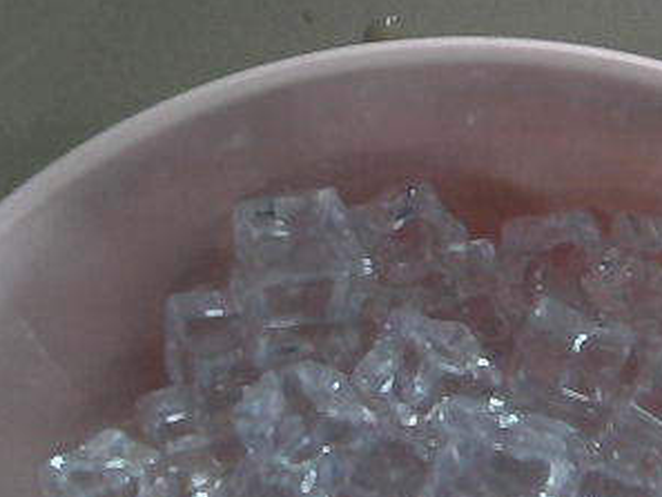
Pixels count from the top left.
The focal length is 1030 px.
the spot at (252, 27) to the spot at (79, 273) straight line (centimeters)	9.0
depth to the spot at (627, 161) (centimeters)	16.1
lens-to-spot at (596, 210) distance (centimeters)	18.5
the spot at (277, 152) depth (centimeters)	16.7
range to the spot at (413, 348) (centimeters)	19.4
